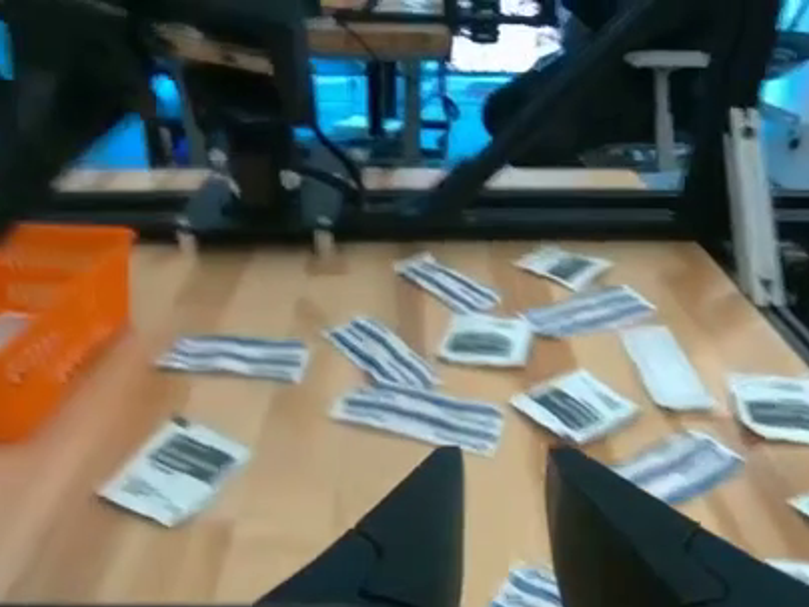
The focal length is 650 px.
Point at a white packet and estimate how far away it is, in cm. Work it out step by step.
Location: (167, 483)
Endpoints: (138, 512), (215, 433)
Size in the image = sqrt((215 - 138)^2 + (512 - 433)^2) = 110 px
Real size ≈ 5.4 cm
Depth = focal length * real size / size in the image = 650 * 5.4 / 110 = 31.9 cm
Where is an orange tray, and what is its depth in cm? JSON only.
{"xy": [73, 293], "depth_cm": 35.1}
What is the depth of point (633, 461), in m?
0.325
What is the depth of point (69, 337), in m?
0.353
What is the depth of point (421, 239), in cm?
54.7
